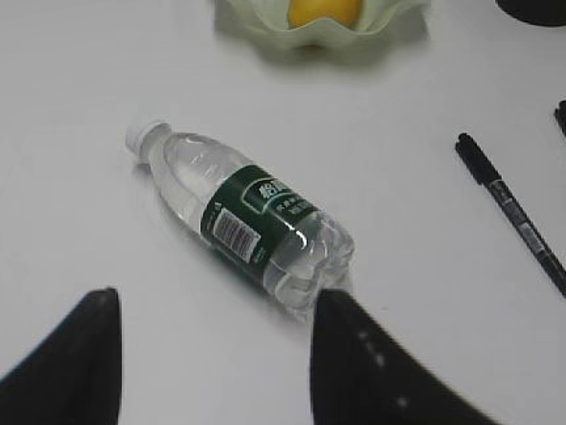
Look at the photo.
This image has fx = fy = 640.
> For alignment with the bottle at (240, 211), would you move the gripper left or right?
Right
